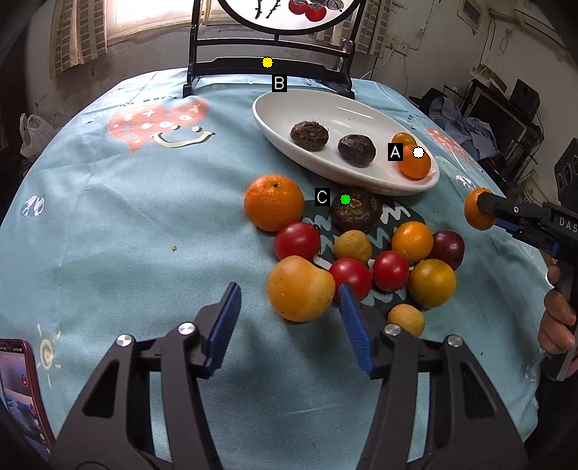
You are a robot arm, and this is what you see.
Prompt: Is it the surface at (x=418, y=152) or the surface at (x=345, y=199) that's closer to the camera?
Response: The surface at (x=345, y=199).

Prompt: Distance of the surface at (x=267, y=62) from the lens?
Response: 37.5 centimeters.

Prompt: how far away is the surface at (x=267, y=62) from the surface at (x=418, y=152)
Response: 36.4 centimeters.

